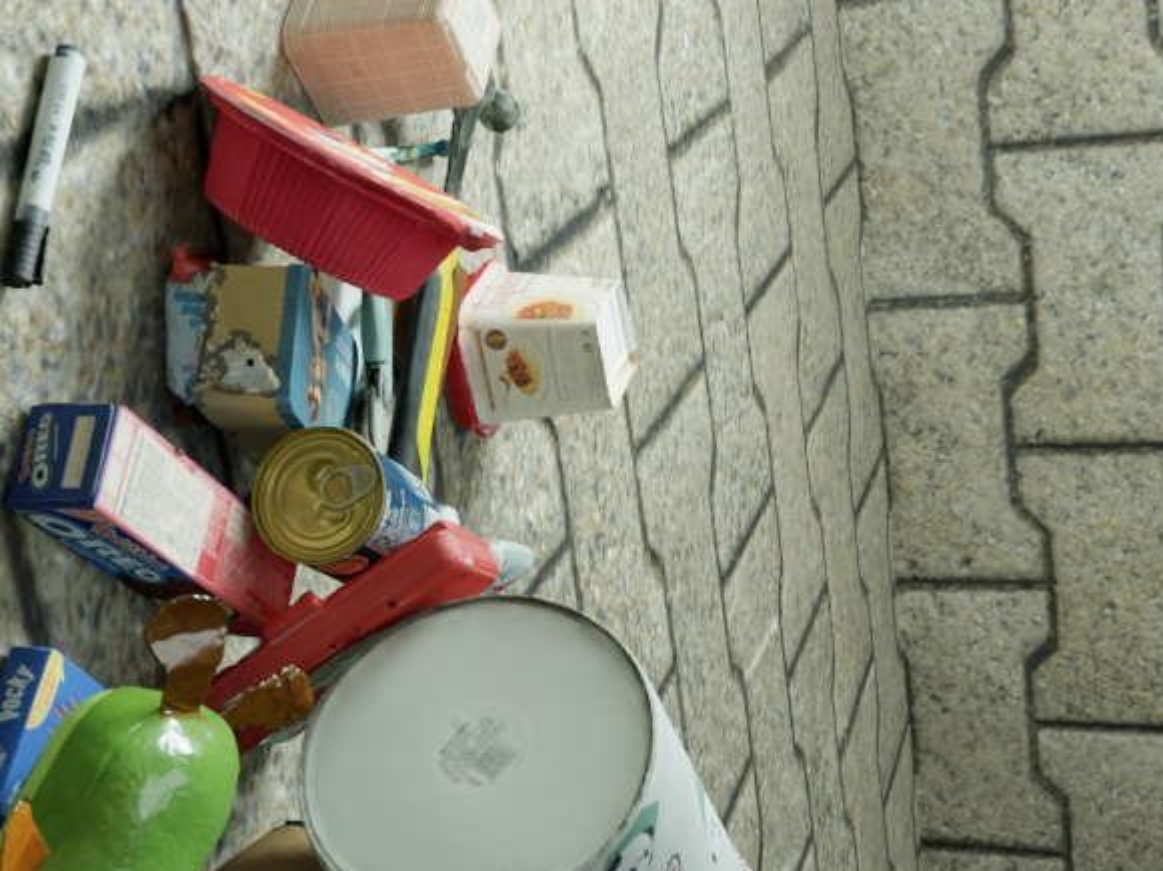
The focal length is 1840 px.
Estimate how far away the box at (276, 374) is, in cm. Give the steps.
Opposite edges: (258, 265), (258, 459)
Real span across the line of sight ≈ 11.1 cm
Apparent span = 459 − 265 = 194 px
Depth = focal length × real span ÷ apparent span = 1840 × 11.1 ÷ 194 = 105.3 cm
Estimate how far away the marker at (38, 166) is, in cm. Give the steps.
Opposite edges: (69, 45), (18, 287)
Real span across the line of sight ≈ 12.2 cm
Apparent span = √((69 − 18)² + (287 − 45)²) = 247 px
Depth = focal length × real span ÷ apparent span = 1840 × 12.2 ÷ 247 = 90.9 cm
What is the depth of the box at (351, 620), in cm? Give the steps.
Opposite edges: (218, 711), (480, 537)
Real span across the line of sight ≈ 17.6 cm
Apparent span = √((480 − 218)² + (711 − 537)²) = 315 px
Depth = focal length × real span ÷ apparent span = 1840 × 17.6 ÷ 315 = 102.8 cm
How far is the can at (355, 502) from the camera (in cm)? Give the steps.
Opposite edges: (253, 518), (459, 518)
Real span across the line of sight ≈ 11.4 cm
Apparent span = 459 − 253 = 206 px
Depth = focal length × real span ÷ apparent span = 1840 × 11.4 ÷ 206 = 101.8 cm
